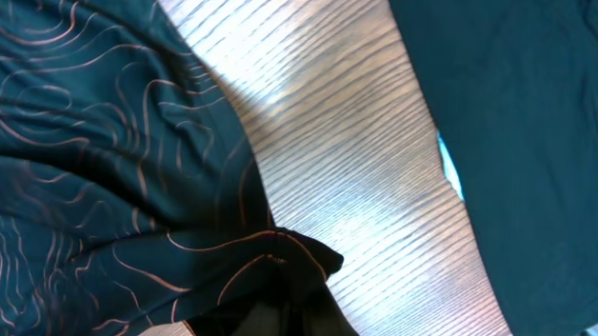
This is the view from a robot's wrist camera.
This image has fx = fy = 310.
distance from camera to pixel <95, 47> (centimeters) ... 24
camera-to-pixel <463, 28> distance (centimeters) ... 25
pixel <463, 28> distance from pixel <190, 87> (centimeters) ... 23
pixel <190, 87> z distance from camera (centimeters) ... 25
